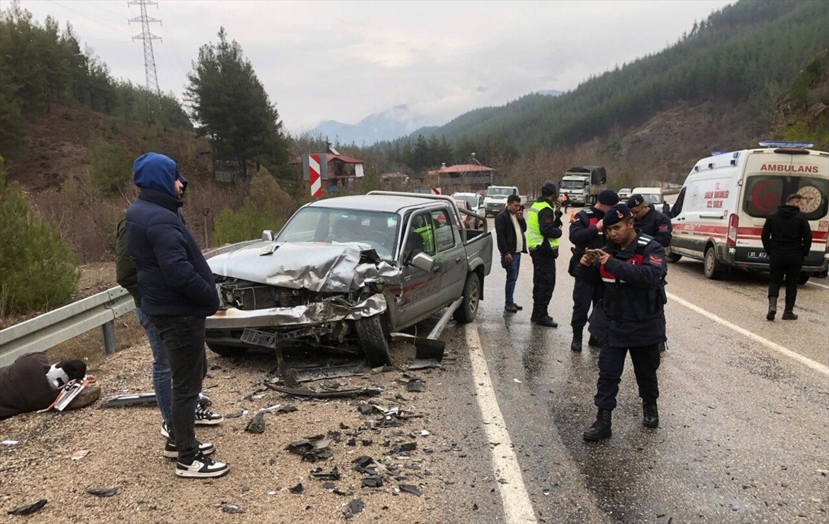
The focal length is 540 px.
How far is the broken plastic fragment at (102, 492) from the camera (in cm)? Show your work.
Edges: (86, 492), (118, 491)
Actual size ≈ 17.8 cm
Apparent size = √((118 − 86)² + (492 − 491)²) = 32 px
Depth = focal length × actual size ÷ apparent size = 540 × 17.8 ÷ 32 = 300.4 cm
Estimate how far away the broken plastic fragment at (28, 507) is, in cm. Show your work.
Edges: (7, 514), (47, 500)
Actual size ≈ 22.7 cm
Apparent size = √((47 − 7)² + (514 − 500)²) = 42 px
Depth = focal length × actual size ÷ apparent size = 540 × 22.7 ÷ 42 = 291.9 cm
